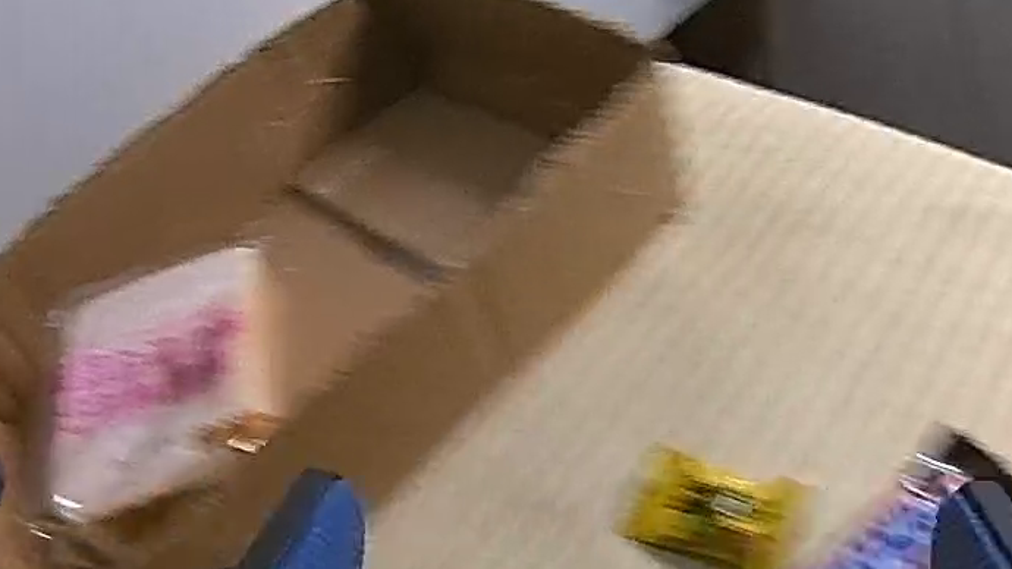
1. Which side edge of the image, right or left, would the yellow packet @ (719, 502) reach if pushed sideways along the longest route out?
left
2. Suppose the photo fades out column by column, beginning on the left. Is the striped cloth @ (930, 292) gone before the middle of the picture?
no
